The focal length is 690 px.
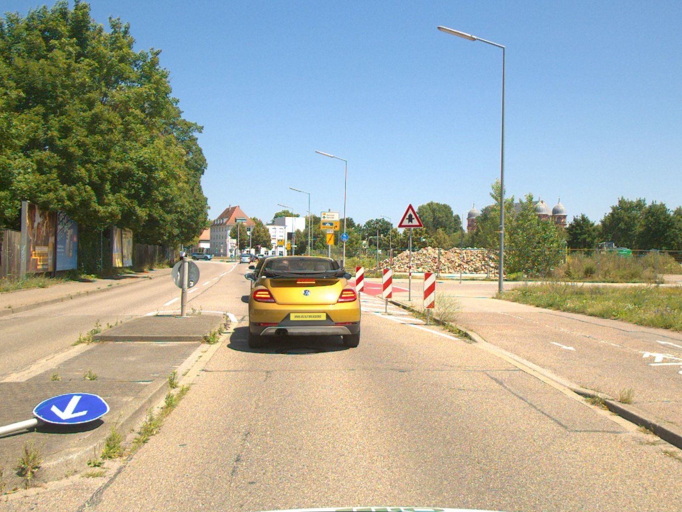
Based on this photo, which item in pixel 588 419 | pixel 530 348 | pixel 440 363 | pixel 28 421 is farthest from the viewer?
pixel 530 348

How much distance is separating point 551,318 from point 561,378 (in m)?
7.31

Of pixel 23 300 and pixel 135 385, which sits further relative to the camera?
pixel 23 300

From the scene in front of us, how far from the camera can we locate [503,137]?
23768 millimetres

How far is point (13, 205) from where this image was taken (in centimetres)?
2327

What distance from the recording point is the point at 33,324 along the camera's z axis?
14.8m

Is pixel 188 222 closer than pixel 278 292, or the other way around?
pixel 278 292

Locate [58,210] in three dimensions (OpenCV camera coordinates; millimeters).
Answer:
(-11182, -1718, 27449)

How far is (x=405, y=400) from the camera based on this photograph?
7.13 metres

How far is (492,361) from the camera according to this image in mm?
9738

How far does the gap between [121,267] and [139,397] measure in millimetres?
40219

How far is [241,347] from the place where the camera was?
11.2m

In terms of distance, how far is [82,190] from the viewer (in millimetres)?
28627

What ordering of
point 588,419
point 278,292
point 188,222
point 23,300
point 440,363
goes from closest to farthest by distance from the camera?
1. point 588,419
2. point 440,363
3. point 278,292
4. point 23,300
5. point 188,222

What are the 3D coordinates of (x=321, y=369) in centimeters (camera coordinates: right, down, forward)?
(-26, 144, 919)

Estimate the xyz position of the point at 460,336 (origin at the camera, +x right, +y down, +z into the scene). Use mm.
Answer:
(2235, 1432, 12895)

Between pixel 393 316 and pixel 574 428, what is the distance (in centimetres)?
1088

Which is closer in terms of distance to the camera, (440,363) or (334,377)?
(334,377)

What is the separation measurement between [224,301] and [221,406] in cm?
1489

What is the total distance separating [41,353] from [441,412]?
681cm

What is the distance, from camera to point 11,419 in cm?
583

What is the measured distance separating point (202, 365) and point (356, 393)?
2822 mm

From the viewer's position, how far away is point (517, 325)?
14.0 meters
